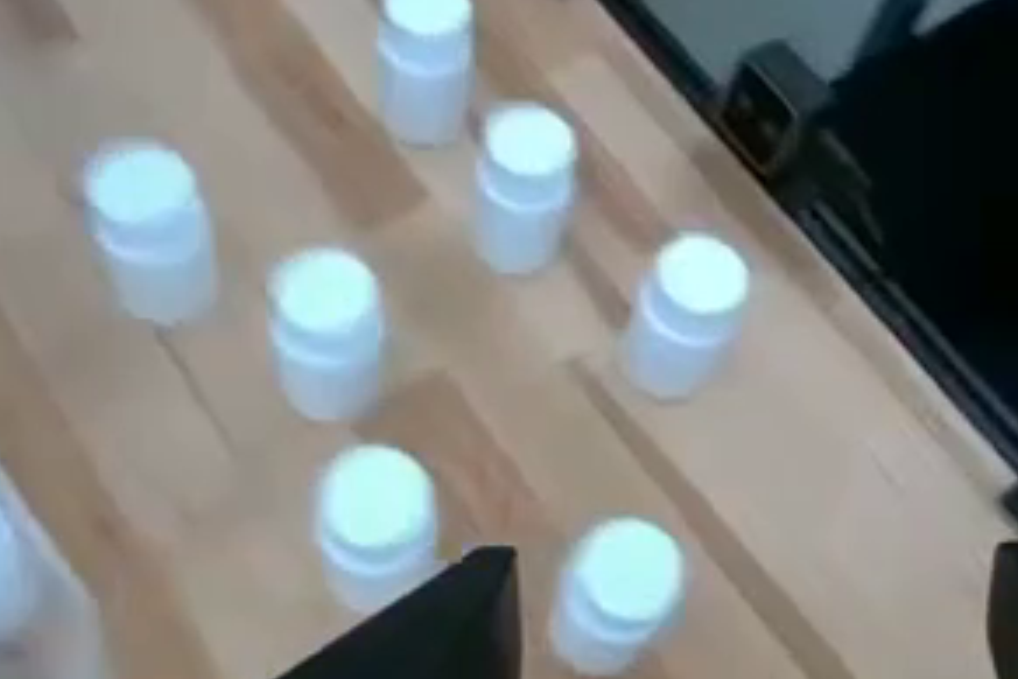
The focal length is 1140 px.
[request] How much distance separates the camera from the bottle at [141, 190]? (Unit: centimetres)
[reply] 40.3 centimetres
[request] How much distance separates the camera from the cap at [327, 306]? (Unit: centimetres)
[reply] 39.8 centimetres
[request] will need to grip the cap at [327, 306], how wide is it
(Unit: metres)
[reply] 0.037 metres
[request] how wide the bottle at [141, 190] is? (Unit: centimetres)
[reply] 3.9 centimetres
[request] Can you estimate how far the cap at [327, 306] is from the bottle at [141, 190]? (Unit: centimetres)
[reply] 8.0 centimetres
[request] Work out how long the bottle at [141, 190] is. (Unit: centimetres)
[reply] 7.4 centimetres
